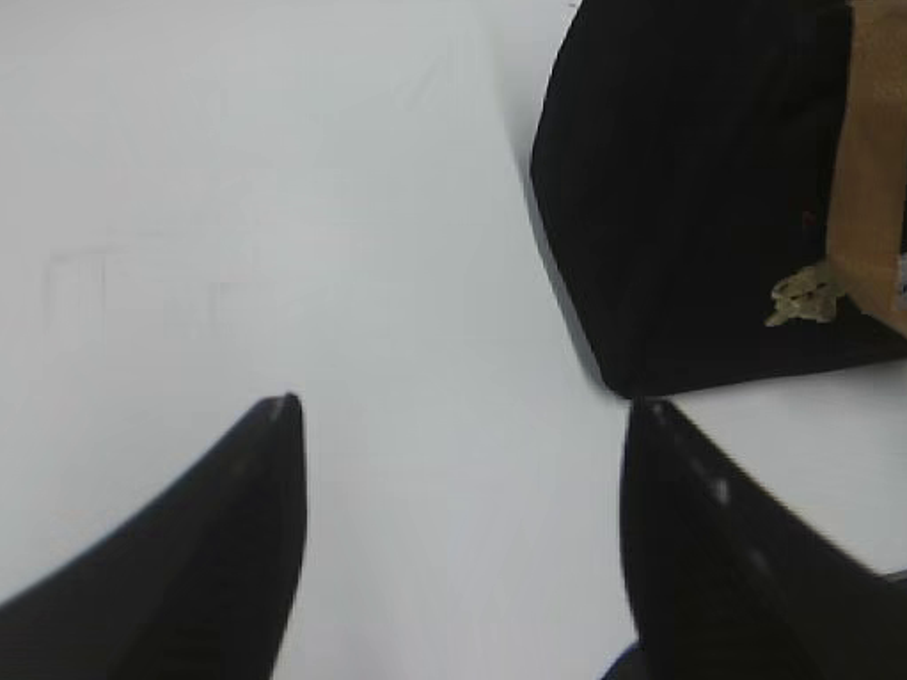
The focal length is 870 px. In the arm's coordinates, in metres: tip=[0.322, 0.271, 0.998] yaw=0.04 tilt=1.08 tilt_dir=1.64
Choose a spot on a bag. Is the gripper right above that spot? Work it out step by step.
Bag: pixel (772, 166)
Spot straight below the gripper: (477, 667)
Error right in the picture ≈ 0.065 m
Error up in the picture ≈ 0.080 m
Picture right, in the arm's axes = (cos(yaw), sin(yaw)) = (cos(0.04), sin(0.04)) = (0.999, 0.040)
Picture up, in the arm's axes = (-sin(yaw), cos(yaw)) = (-0.040, 0.999)
Move = error right × picture right + error up × picture up = 0.065 × (0.999, 0.040) + 0.080 × (-0.040, 0.999) = (0.062, 0.083) m
Target = tip + move = (0.322, 0.271) + (0.062, 0.083) = (0.384, 0.354) m
Length of the move = √(0.062² + 0.083²) = 0.104 m
Lined up (within 0.02 m)? 0.104 ≥ 0.02, so no
